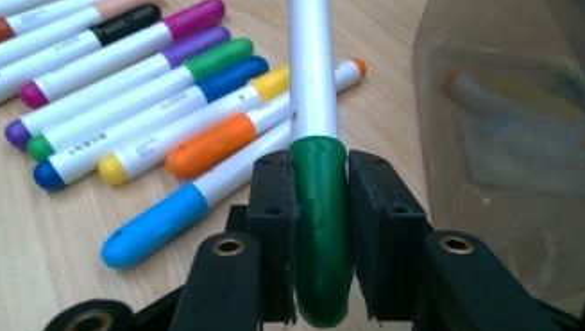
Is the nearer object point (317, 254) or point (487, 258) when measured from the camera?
point (487, 258)

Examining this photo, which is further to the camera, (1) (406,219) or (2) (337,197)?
(2) (337,197)

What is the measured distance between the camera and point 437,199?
0.662 ft

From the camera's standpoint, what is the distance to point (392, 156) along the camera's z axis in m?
0.218

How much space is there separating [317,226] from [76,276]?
0.125m

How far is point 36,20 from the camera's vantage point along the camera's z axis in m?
0.229

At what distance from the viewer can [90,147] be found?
0.183m

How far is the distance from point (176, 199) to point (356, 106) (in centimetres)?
12.2

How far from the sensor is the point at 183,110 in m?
0.204

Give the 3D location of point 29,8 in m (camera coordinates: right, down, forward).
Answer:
(-0.169, -0.102, 0.243)

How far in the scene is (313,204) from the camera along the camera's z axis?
94 mm

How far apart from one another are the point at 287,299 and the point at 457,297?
0.106 feet

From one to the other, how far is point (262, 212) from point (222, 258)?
12 mm

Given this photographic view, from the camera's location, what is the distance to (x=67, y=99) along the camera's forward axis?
197mm

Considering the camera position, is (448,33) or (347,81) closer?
(448,33)

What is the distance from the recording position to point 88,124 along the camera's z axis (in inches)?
7.53

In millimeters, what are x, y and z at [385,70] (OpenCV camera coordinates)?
(62, -63, 258)
